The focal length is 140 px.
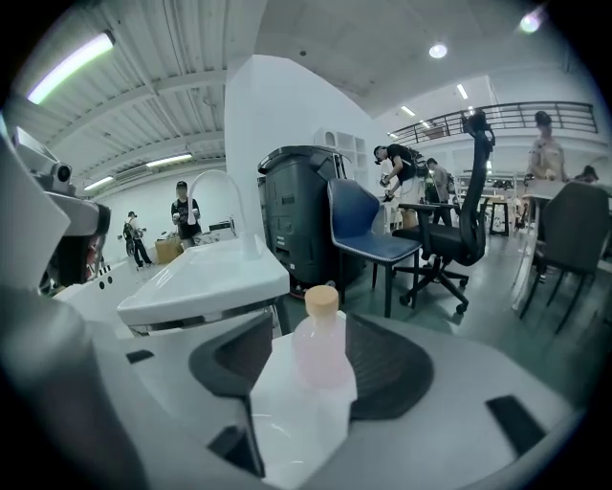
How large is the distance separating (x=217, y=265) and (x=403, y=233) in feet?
3.345

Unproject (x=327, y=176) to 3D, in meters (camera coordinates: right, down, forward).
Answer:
(0.134, -0.418, 0.851)

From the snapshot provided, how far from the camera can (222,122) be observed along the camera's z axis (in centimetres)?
210.2

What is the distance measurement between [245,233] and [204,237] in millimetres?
1110

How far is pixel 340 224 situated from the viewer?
2.721ft

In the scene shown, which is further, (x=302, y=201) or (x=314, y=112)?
(x=314, y=112)

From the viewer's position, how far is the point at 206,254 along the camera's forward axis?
64.0cm

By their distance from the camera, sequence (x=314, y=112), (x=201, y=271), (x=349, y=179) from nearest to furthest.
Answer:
(x=201, y=271), (x=349, y=179), (x=314, y=112)

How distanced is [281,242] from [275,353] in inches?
35.18

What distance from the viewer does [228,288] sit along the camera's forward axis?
0.288 metres

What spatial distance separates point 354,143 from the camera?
2.119m

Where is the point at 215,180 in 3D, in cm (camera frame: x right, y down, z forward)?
(-249.6, -174.4, 343.4)

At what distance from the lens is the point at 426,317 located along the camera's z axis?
64.2 cm

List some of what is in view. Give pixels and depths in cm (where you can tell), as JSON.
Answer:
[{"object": "counter", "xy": [287, 421]}, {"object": "dark bin", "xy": [297, 210], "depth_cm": 84.0}, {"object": "bottle", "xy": [322, 349], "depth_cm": 11.9}]

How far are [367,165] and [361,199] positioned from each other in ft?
6.742

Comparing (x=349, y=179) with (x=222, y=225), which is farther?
(x=222, y=225)

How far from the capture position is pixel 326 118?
1.993 m

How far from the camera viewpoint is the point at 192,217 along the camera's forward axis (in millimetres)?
444
